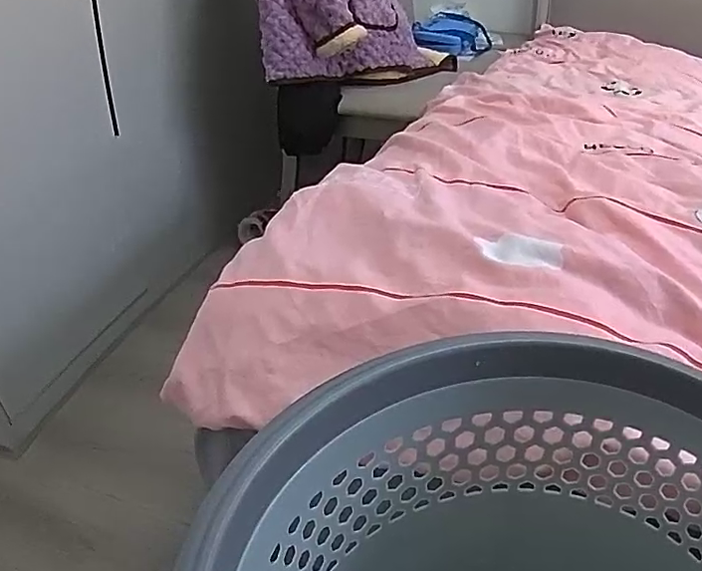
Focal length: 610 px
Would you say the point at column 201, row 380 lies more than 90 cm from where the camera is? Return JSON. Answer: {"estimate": false}
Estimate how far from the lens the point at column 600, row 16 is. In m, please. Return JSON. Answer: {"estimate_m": 1.887}
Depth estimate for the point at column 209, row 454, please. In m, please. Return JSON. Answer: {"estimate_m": 0.546}
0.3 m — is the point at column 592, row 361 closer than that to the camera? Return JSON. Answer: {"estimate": true}
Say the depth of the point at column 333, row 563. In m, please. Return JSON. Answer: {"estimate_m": 0.254}
